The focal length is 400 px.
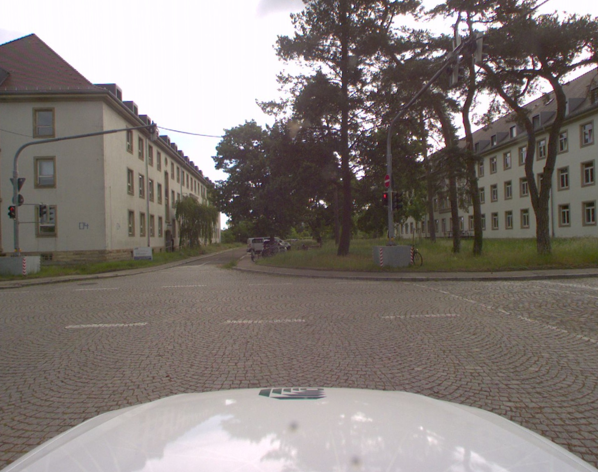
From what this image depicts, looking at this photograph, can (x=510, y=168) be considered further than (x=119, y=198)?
Yes

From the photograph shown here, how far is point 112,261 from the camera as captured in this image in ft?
94.2

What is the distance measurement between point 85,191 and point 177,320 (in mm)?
24185

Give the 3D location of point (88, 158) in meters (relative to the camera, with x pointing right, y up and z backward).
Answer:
(-14.95, 5.39, -27.65)

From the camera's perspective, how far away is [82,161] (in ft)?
90.6

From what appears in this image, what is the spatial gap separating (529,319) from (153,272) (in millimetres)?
18740

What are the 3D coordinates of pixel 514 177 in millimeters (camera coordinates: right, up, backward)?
(24720, 6700, -46847)

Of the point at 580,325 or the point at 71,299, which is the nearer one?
the point at 580,325

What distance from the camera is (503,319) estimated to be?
7.18m

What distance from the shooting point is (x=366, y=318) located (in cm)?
755

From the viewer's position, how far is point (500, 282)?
13.2 metres

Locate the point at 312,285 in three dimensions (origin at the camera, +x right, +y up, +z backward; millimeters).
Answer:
(394, -1577, -12818)

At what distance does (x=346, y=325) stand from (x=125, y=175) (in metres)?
29.8

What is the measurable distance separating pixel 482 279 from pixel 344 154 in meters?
10.6

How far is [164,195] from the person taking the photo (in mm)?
43669

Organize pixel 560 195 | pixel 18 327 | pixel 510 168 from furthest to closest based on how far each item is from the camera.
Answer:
pixel 510 168
pixel 560 195
pixel 18 327

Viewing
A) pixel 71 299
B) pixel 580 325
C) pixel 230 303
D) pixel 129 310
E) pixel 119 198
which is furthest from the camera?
pixel 119 198

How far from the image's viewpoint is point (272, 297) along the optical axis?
10.2m

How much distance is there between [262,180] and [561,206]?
29.1 meters

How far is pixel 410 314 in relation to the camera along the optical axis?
787cm

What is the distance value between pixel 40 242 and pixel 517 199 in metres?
47.3

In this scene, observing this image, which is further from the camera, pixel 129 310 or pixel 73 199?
pixel 73 199

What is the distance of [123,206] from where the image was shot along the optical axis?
31.2 metres
